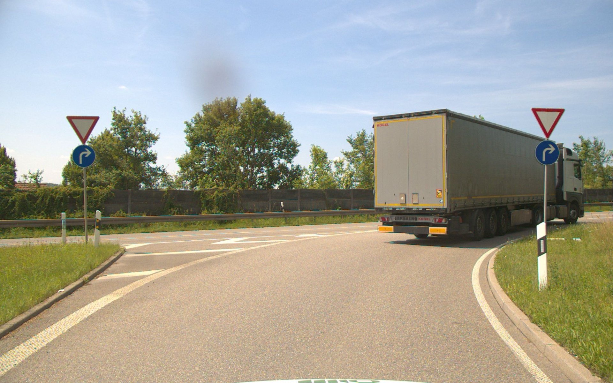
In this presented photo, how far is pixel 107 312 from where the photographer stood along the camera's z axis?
21.4 feet

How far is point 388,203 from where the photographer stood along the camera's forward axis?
1630 centimetres

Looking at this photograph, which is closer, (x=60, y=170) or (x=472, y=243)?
(x=472, y=243)

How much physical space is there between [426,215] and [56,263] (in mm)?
12406

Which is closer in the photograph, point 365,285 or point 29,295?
point 29,295

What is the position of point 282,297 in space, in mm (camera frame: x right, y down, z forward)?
(-426, 1530, 7574)

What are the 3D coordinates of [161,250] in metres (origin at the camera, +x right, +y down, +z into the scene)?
(-4.31, 1.69, 14.80)

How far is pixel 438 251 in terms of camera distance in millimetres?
14329

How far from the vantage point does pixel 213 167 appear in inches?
1569

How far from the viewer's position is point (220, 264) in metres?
11.3

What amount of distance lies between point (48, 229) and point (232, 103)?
20.3 m

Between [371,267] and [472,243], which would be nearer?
[371,267]

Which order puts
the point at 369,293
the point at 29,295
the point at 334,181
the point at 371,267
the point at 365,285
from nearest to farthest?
1. the point at 29,295
2. the point at 369,293
3. the point at 365,285
4. the point at 371,267
5. the point at 334,181

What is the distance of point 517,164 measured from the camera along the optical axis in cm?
2100

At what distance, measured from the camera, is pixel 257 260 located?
39.9 ft

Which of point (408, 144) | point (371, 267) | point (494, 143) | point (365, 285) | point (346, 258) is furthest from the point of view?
point (494, 143)

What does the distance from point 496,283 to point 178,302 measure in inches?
201

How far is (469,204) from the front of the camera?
54.2 feet

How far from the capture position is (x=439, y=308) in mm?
7028

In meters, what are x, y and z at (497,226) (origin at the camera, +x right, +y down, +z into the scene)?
(6.95, 1.35, 19.27)

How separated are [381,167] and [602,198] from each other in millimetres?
43670

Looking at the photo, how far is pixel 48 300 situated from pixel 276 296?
3100 millimetres

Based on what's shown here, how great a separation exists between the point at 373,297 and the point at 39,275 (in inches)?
205
